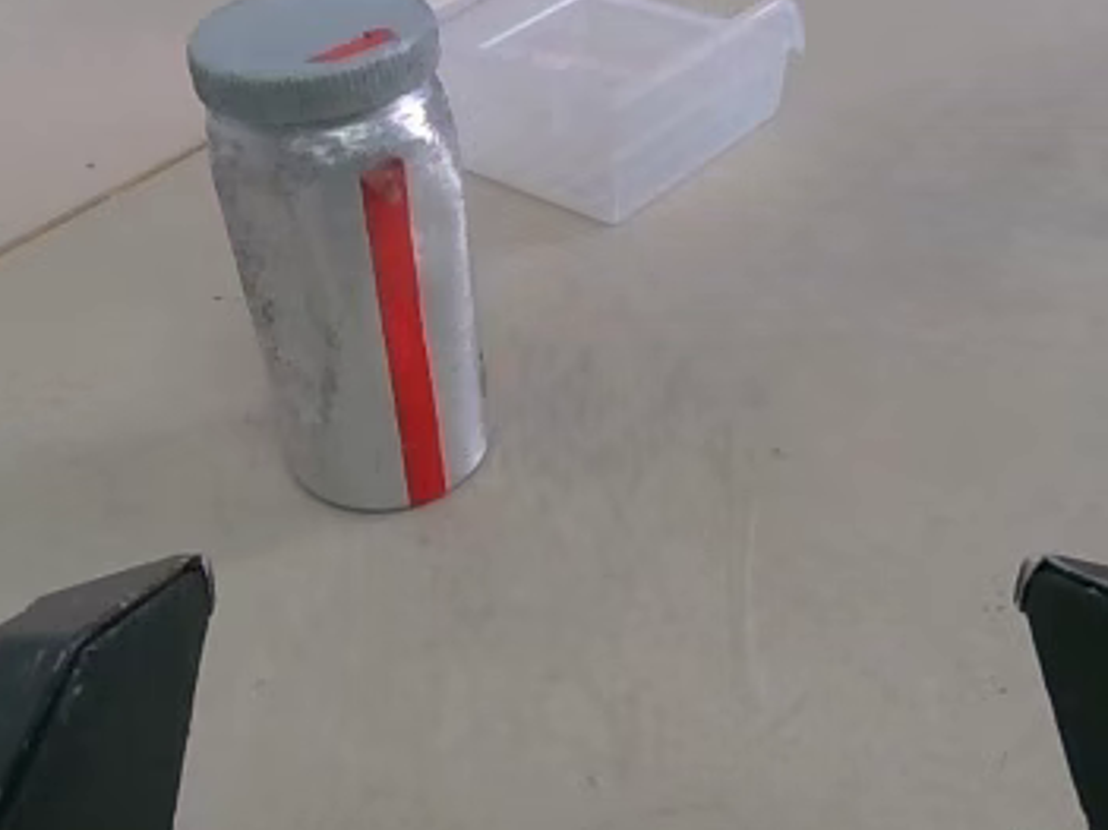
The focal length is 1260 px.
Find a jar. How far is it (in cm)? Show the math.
Pixel: (351, 291)
Edges: (239, 265), (464, 229)
Apparent span = √((464 - 239)² + (265 - 229)²) = 228 px
Actual span ≈ 4.8 cm
Distance from the camera = focal length · actual span / apparent span = 1260 · 4.8 / 228 = 26.5 cm
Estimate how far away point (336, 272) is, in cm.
25.5
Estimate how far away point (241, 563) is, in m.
0.293
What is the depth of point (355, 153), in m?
0.240
